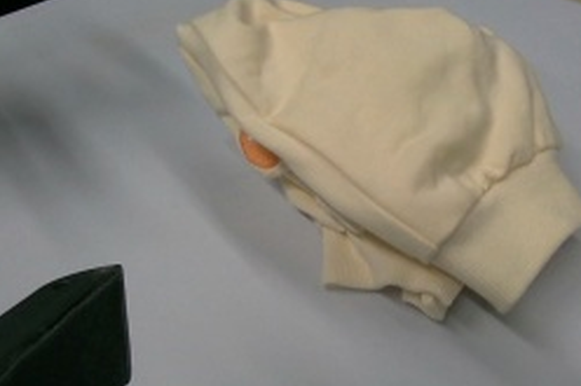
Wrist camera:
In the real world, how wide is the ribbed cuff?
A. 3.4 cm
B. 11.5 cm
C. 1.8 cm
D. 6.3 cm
A

